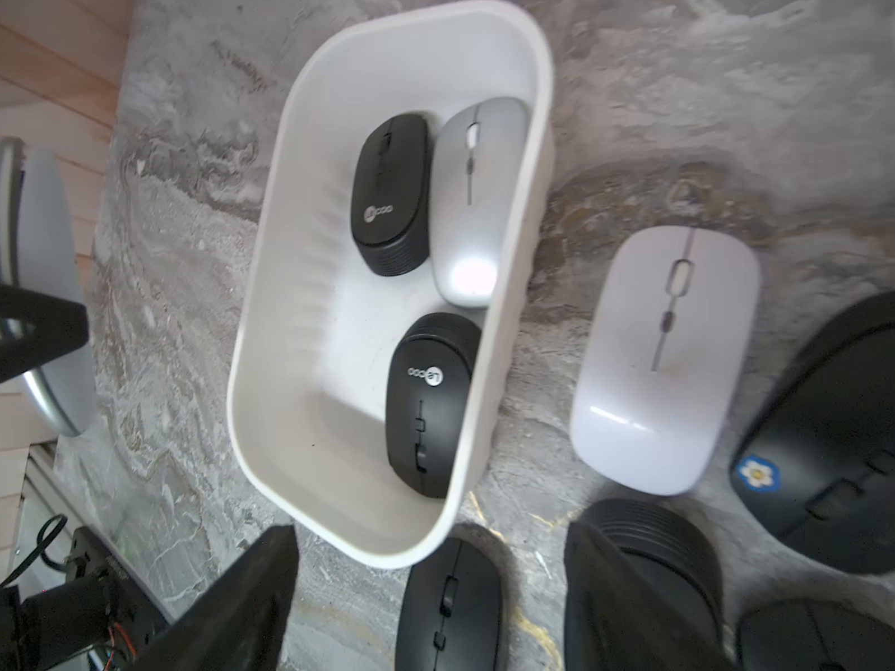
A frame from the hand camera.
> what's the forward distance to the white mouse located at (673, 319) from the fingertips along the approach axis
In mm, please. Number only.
81
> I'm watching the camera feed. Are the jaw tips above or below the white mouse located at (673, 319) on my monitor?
Below.
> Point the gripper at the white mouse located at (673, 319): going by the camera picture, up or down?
up
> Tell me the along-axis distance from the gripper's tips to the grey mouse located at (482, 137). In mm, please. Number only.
168
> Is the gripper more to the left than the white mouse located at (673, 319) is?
Yep.
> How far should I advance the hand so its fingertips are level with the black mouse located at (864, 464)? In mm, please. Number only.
33
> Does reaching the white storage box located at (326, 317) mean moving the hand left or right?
left
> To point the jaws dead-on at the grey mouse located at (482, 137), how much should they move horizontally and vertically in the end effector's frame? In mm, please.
right by 25; up by 84
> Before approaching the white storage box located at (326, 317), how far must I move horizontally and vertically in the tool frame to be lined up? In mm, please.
left by 81; down by 27
